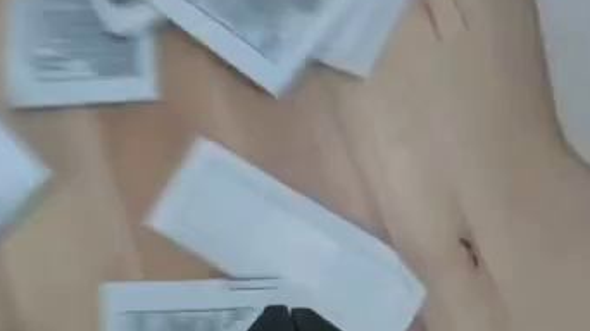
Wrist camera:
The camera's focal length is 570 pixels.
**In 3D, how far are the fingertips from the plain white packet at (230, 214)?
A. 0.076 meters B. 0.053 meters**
A

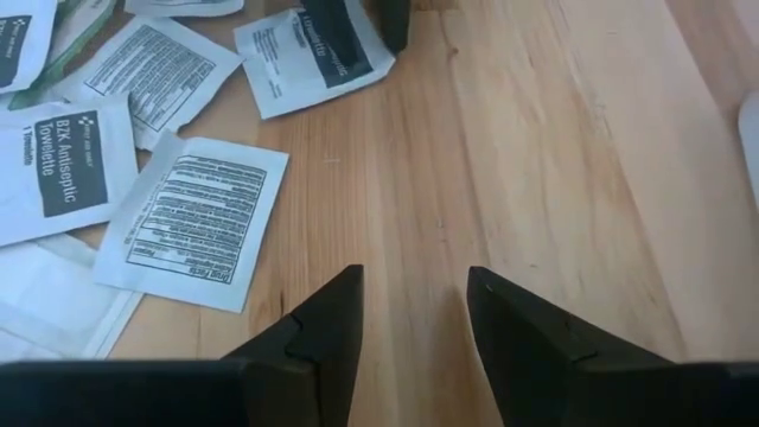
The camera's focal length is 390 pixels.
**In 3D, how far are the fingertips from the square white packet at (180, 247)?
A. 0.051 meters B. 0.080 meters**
B

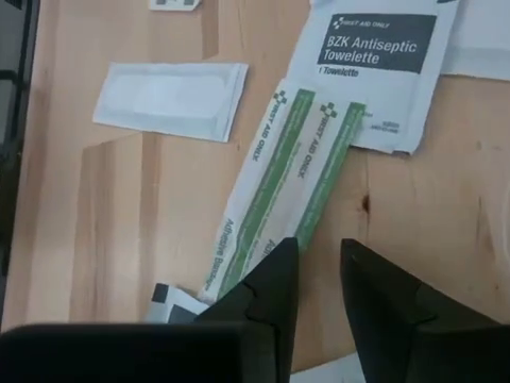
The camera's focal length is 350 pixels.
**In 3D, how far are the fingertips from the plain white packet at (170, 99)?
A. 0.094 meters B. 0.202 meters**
A

